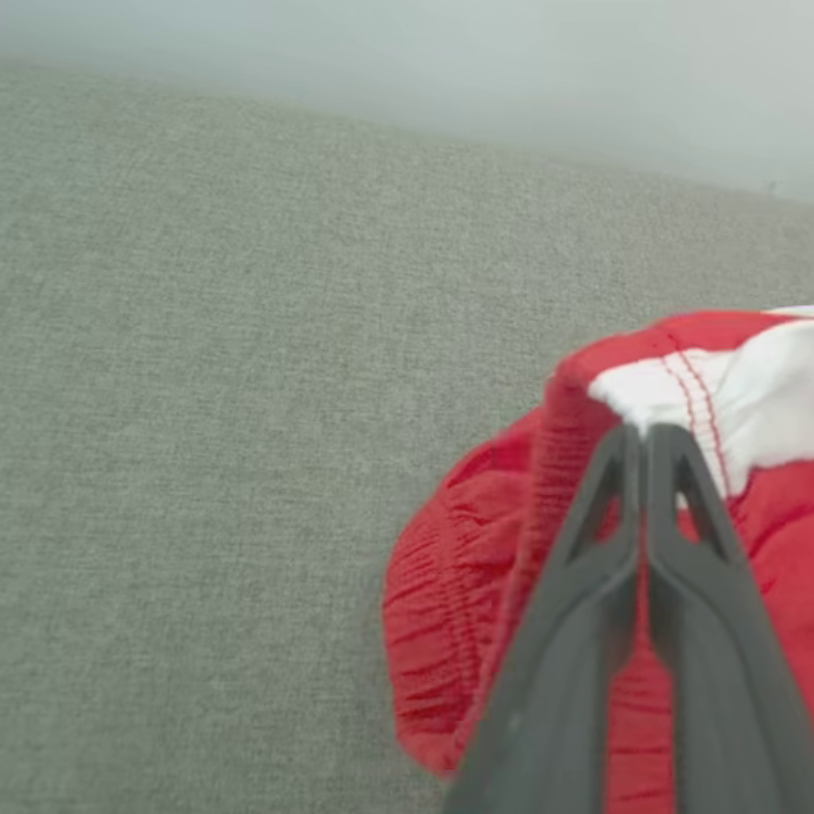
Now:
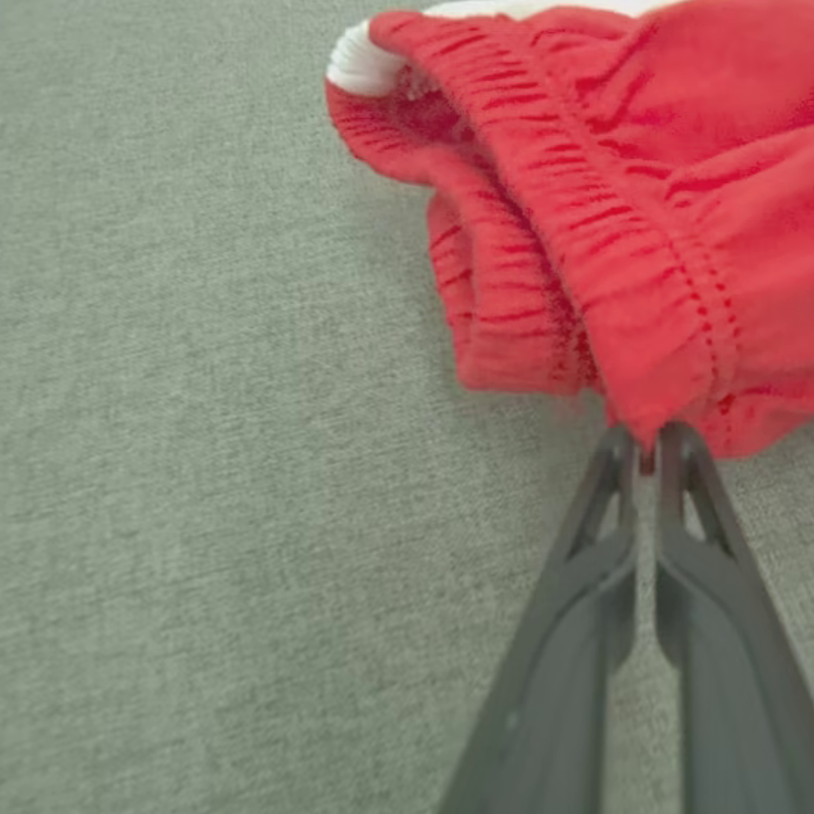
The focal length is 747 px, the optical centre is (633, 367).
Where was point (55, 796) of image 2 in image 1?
out of view
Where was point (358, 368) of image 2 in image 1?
[269, 637]
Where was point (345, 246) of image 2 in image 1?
[295, 508]
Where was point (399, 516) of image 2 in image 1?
[260, 790]
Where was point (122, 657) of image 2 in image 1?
out of view
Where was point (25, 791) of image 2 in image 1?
out of view
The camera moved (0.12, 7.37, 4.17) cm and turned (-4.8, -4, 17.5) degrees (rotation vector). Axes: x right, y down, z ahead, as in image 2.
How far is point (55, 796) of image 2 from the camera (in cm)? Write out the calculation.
Same point in image 1: out of view, so can't triangulate
Estimated depth ≈ 11.1 cm
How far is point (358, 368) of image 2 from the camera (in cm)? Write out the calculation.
Same point in image 1: (269, 637)
Lens distortion: small
With the camera's turn undone = (269, 637) rotated by (4.8, 4, -17.5) degrees = (423, 646)
Parallax in y = 646 - 368 = 278 px
Pixels from centre = 646 - 367 = 279 px
Depth = (focal length × move down - pixels from centre × move ahead) / parallax = (747 × 7.37 - 279 × 4.17) / 278 = (5505.39 - 1163.43) / 278 = 4341.96 / 278 = 15.6 cm
